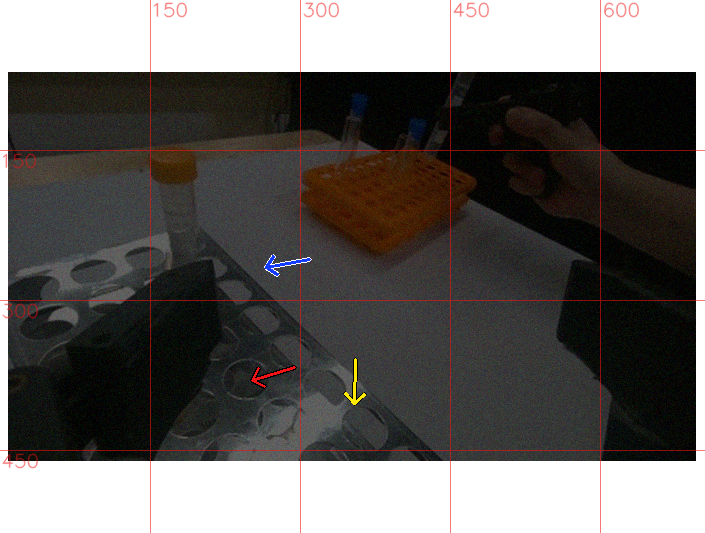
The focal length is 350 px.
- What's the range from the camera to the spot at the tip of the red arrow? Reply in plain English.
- 14.6 cm or so.
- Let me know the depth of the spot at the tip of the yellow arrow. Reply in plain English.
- Maybe 15.1 cm.
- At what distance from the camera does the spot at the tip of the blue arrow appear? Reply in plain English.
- It's about 31.8 cm away.
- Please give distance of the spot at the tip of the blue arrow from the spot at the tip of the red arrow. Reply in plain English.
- That's roughly 18.2 cm.
